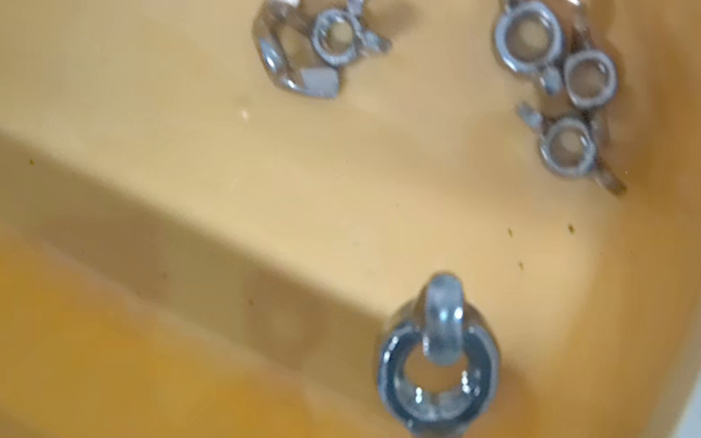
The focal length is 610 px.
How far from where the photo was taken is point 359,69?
0.590 feet

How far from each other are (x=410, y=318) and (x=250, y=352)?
10.3cm

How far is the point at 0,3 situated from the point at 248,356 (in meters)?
0.130

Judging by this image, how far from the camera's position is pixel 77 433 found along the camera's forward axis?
16.1 cm

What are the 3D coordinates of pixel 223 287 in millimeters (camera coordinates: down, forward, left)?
(19, 198, 37)

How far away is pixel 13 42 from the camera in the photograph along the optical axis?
206 mm

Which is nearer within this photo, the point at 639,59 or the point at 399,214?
the point at 639,59

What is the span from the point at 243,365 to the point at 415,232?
0.065 meters

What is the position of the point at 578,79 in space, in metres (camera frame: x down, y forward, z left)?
(-0.036, 0.160, -0.064)

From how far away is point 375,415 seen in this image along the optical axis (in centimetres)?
19.0

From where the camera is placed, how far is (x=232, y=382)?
19.3 cm

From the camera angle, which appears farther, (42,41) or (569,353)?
(42,41)

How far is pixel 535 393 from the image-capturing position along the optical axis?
0.573 ft

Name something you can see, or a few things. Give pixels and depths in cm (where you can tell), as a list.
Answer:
- silver metal wing nut (437, 378)
- yellow-orange plastic storage box (95, 41): 19.9 cm

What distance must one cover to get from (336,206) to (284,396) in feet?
0.181

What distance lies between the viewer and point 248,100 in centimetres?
19.0

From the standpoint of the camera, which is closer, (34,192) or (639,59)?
(639,59)

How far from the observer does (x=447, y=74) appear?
0.173 meters
